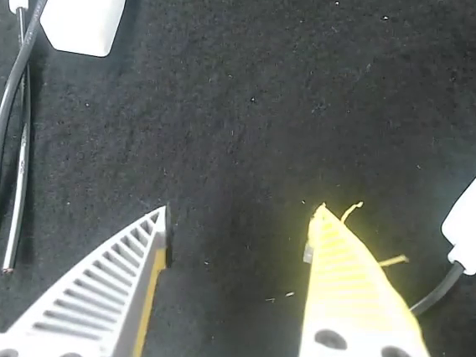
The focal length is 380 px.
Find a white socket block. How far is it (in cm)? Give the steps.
Pixel: (85, 7)
Opposite edges: (43, 12), (121, 12)
Span in the image = 121 - 43 = 78 px
Physical span: about 3.9 cm
Distance = focal length * physical span / span in the image = 380 * 3.9 / 78 = 19.0 cm
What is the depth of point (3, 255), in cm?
17.3
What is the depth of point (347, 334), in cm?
7.6
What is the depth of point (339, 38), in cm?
21.3
